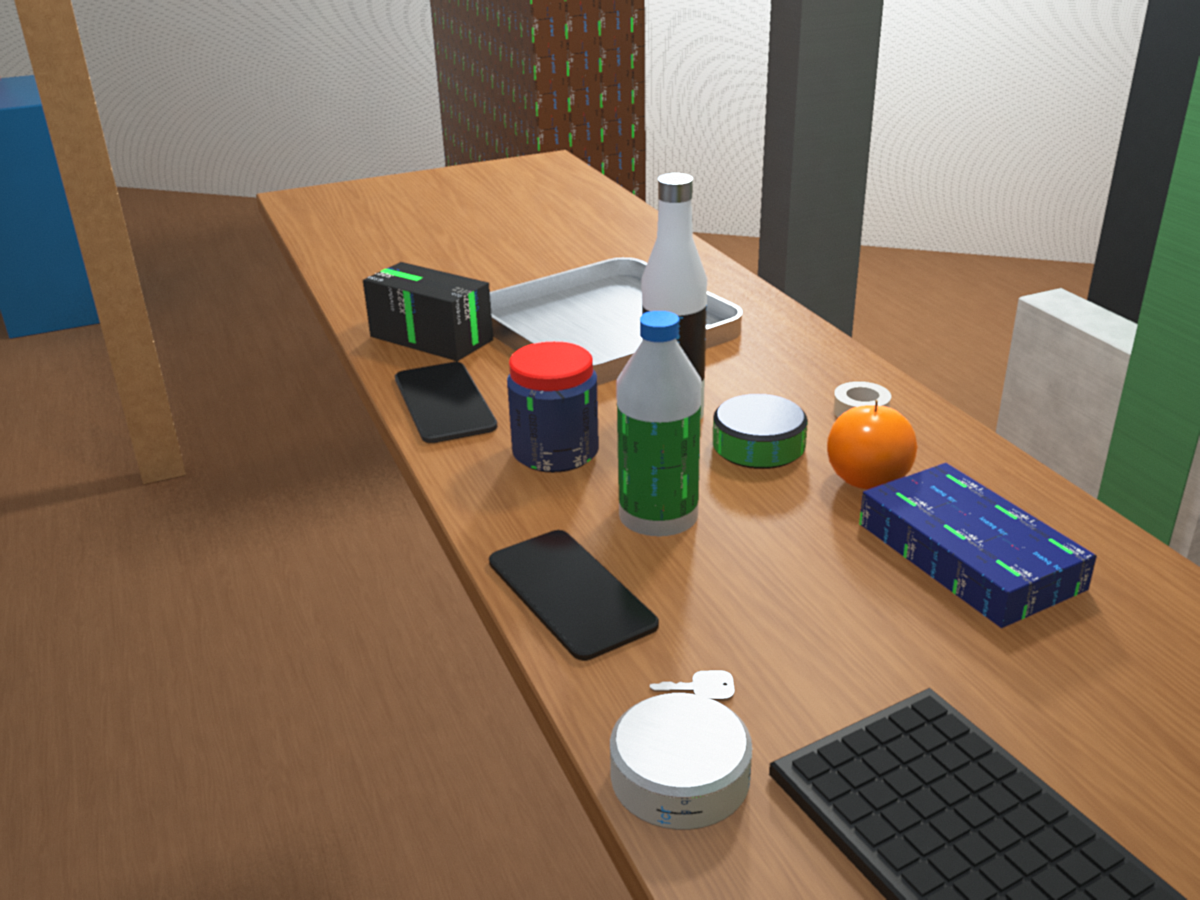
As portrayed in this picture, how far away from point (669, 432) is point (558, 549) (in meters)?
0.128

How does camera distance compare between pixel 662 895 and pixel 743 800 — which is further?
pixel 743 800

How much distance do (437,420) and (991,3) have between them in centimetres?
292.0

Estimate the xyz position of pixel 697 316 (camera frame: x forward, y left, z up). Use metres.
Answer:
(1.032, -0.088, 0.121)

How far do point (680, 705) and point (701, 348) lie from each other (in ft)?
1.421

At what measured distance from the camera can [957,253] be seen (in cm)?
373.8

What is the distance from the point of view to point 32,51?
83.52 inches

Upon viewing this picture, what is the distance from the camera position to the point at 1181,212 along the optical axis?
197.1 centimetres

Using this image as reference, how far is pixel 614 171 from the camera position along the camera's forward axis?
2.574 metres

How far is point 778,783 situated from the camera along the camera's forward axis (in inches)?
27.14

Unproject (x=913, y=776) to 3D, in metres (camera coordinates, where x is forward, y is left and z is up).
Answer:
(0.674, -0.185, -0.193)

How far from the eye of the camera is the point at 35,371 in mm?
3134

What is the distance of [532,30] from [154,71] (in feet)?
8.369

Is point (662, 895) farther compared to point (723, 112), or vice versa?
point (723, 112)

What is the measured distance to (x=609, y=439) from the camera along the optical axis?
3.492 feet

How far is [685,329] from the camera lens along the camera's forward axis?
103.2cm

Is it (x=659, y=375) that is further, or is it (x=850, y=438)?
(x=850, y=438)
